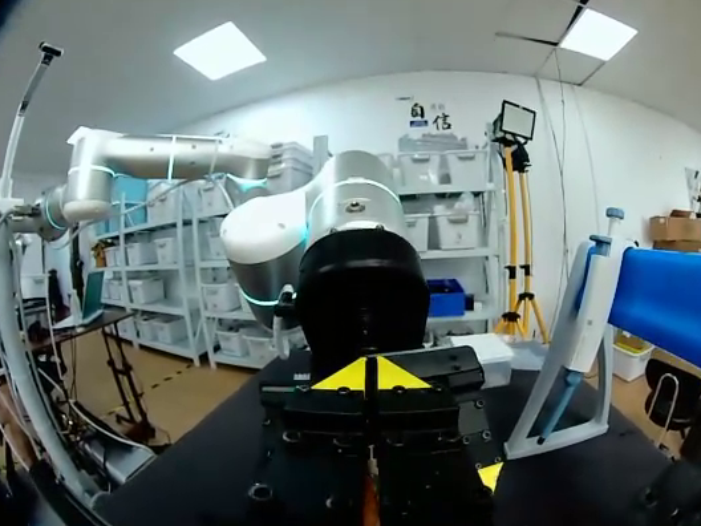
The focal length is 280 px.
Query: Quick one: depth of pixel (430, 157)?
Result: About 170.0cm.
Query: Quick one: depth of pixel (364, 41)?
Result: About 171.8cm.
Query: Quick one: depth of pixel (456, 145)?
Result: About 210.4cm.
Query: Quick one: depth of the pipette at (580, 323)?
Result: About 16.9cm.
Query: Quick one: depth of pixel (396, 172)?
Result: About 183.5cm.
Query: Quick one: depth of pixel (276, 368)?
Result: About 61.4cm.
